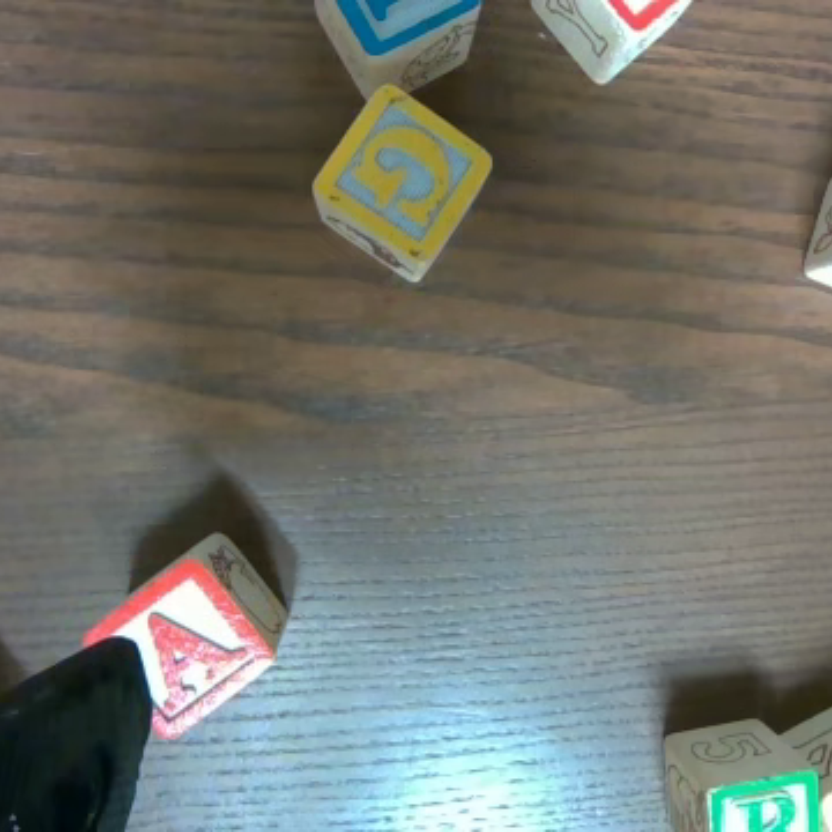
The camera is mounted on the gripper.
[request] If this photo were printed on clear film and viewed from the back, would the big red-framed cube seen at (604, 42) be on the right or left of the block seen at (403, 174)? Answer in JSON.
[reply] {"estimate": "left"}
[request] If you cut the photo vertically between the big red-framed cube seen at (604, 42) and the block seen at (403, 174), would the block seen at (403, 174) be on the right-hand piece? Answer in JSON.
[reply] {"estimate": "no"}
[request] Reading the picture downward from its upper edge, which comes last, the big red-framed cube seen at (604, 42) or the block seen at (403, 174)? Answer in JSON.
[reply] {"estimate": "the block"}
